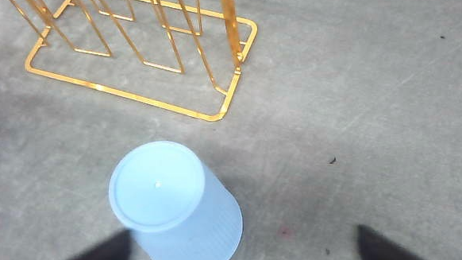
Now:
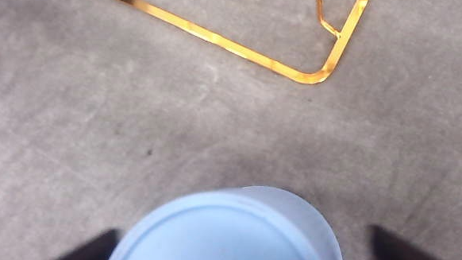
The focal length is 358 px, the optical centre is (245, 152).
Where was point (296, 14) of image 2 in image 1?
[202, 86]
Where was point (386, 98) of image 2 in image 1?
[255, 123]
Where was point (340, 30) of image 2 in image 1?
[227, 91]
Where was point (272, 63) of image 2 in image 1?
[191, 112]
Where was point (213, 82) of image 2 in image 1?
[157, 127]
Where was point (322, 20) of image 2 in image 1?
[216, 87]
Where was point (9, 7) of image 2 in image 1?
[20, 100]
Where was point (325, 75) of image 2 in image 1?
[221, 115]
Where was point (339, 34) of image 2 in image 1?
[226, 93]
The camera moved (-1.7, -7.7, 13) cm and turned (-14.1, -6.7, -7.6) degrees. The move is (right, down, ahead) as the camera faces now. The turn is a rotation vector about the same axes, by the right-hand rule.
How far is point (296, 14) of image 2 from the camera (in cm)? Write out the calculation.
In image 1: (202, 86)
Lens distortion: small
Without the rotation = (202, 86) rotated by (14.1, 6.7, 7.6) degrees = (258, -13)
Shift in x = 258 - 296 = -38 px
Pixels from centre = 258 - 245 = 13 px
Depth = (focal length * move right - pixels from centre * move ahead) / shift = (358 * (-1.7) - 13 * 13) / (-38) = (-608.6 - 169) / (-38) = -777.6 / (-38) = 20.5 cm
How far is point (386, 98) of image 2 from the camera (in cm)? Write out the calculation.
In image 1: (255, 123)
Lens distortion: small
Without the rotation = (255, 123) rotated by (14.1, 6.7, 7.6) degrees = (309, 35)
Shift in x = 309 - 386 = -77 px
Pixels from centre = 309 - 245 = 64 px
Depth = (focal length * move right - pixels from centre * move ahead) / shift = (358 * (-1.7) - 64 * 13) / (-77) = (-608.6 - 832) / (-77) = -1440.6 / (-77) = 18.7 cm
